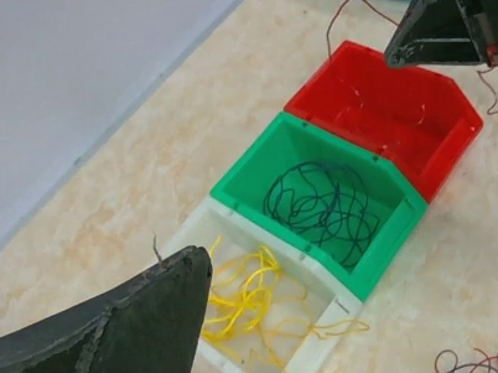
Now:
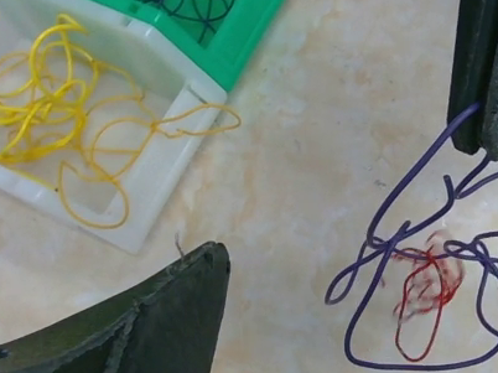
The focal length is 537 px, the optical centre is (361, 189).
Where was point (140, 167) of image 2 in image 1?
[298, 357]
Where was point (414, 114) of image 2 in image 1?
out of view
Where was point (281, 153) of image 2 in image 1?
[398, 349]
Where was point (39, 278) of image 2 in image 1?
out of view
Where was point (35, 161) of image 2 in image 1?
[232, 339]
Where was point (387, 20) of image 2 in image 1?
[489, 248]
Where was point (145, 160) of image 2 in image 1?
[302, 352]
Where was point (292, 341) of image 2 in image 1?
out of view
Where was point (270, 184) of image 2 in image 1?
out of view
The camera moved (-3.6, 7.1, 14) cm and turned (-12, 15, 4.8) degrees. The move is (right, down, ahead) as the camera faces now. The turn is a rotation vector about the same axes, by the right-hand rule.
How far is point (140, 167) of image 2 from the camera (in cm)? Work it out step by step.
Match in image 1: (298, 357)
Lens distortion: small
Corrected for the turn = (298, 357) rotated by (12, -15, -4.8) degrees = (164, 256)
Disparity in y = 256 - 167 = 89 px
Pixels from centre = 256 - 189 = 67 px
Depth = (focal length × move down - pixels from centre × move ahead) / disparity = (537 × 7.1 - 67 × 14) / 89 = (3812.7 - 938) / 89 = 2874.7 / 89 = 32.3 cm
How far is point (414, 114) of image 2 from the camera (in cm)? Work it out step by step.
Match in image 1: out of view, so can't triangulate
Estimated depth ≈ 39.5 cm
